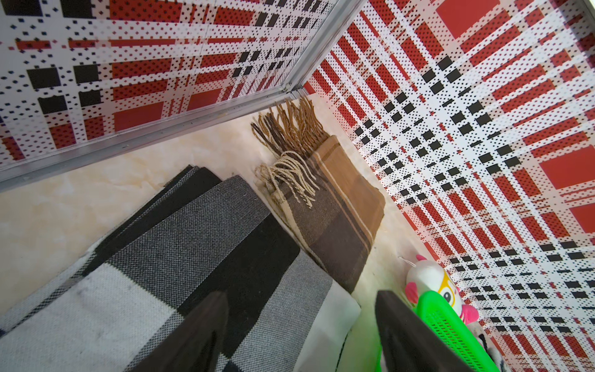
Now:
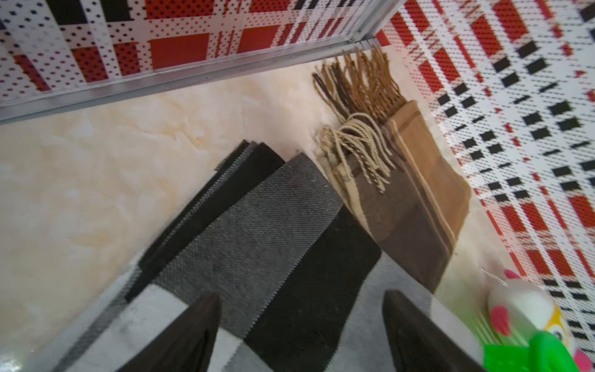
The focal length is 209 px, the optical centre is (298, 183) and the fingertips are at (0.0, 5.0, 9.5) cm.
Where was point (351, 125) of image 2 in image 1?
[282, 161]
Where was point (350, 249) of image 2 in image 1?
[273, 247]
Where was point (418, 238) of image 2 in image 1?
[342, 239]
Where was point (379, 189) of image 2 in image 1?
[308, 206]
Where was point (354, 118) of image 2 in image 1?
[285, 155]
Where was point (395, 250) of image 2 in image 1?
[322, 250]
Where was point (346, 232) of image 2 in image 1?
[270, 234]
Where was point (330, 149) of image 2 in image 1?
[267, 180]
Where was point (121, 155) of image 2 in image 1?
[97, 205]
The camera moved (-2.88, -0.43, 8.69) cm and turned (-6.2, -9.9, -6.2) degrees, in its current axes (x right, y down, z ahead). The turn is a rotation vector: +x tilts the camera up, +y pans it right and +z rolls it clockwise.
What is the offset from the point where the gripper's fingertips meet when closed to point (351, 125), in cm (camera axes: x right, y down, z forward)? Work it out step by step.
Same point in image 1: (282, 161)
Lens distortion: small
With the camera's turn undone = (282, 161) rotated by (6.2, 9.9, 6.2) degrees = (322, 138)
Parallax in x = 322 - 351 = -29 px
Pixels from centre = 322 - 298 = 24 px
Depth = (focal length · move right - pixels from centre · move ahead) / parallax = (209 · (-2.88) - 24 · 8.69) / (-29) = (-601.92 - 208.56) / (-29) = -810.48 / (-29) = 27.9 cm
Right of the camera ≈ 7.1 cm
Down from the camera ≈ -7.3 cm
Offset = (right, down, depth) - fingertips = (7.1, -7.3, 27.9) - (0.0, 5.0, 9.5) = (7.1, -12.3, 18.4) cm
Between the fingers? no
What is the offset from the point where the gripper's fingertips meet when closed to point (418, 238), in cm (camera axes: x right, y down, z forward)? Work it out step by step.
Same point in image 1: (342, 239)
Lens distortion: small
With the camera's turn undone = (342, 239) rotated by (6.2, 9.9, 6.2) degrees = (374, 224)
Parallax in x = 374 - 418 = -44 px
Pixels from centre = 374 - 298 = 76 px
Depth = (focal length · move right - pixels from centre · move ahead) / parallax = (209 · (-2.88) - 76 · 8.69) / (-44) = (-601.92 - 660.44) / (-44) = -1262.36 / (-44) = 28.7 cm
Right of the camera ≈ 16.5 cm
Down from the camera ≈ 7.0 cm
Offset = (right, down, depth) - fingertips = (16.5, 7.0, 28.7) - (0.0, 5.0, 9.5) = (16.5, 2.0, 19.2) cm
Between the fingers? no
